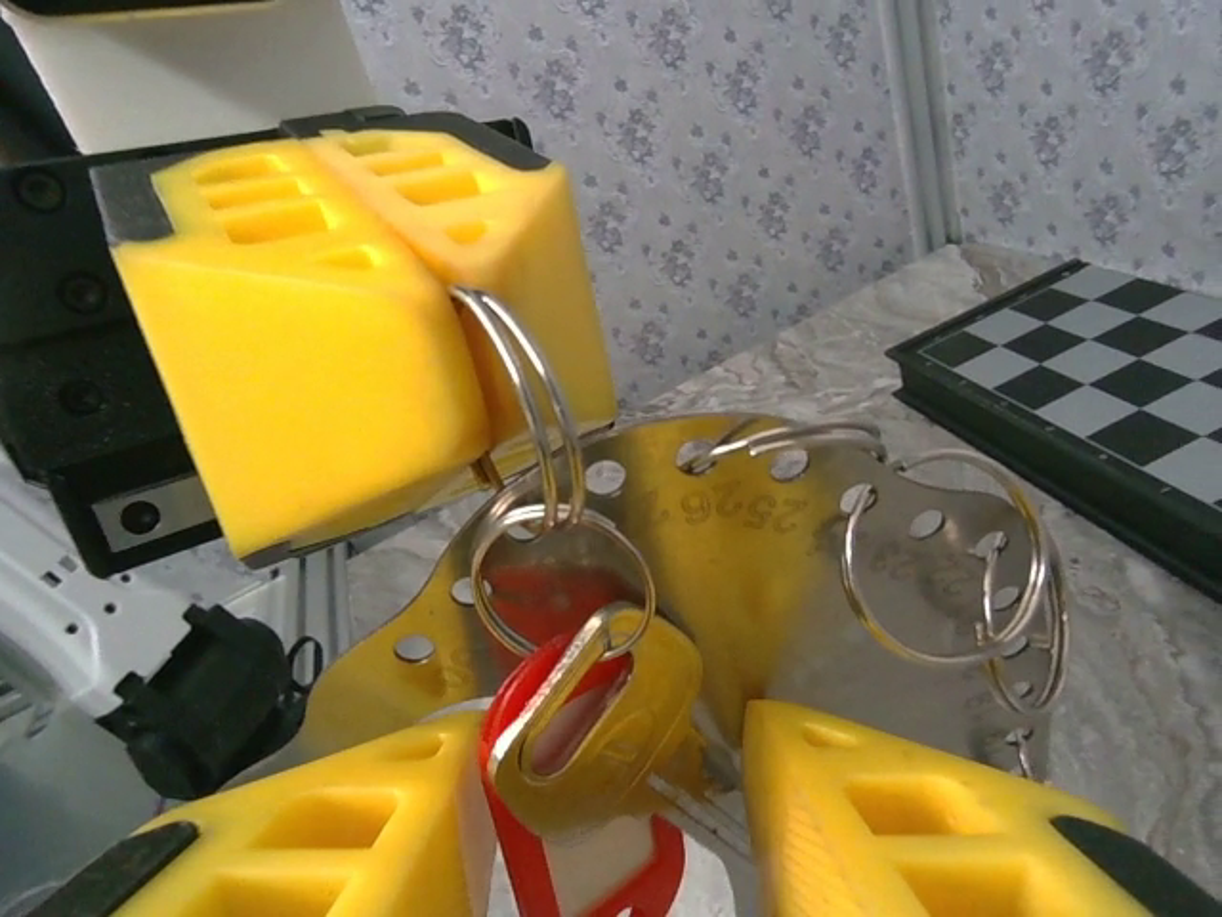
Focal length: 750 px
**The key located at (x=631, y=744) is how far from the camera (millimetres)? Reply in plain English.**
The key located at (x=631, y=744) sits 89 mm from the camera.

**How broad is the key located at (x=631, y=744) (millimetres)? Reply in plain English.**
Measured across, the key located at (x=631, y=744) comes to 26 mm.

**How far does the checkered board lie from the point of view of this shot (millimetres)? Reply in plain English.**
The distance between the lens and the checkered board is 484 mm.

**how far is the checkered board located at (x=1083, y=377) from the key located at (x=631, y=744) in real life
(in millimetres) Reply in plain English.**
Going straight from the key located at (x=631, y=744) to the checkered board located at (x=1083, y=377) covers 508 mm.

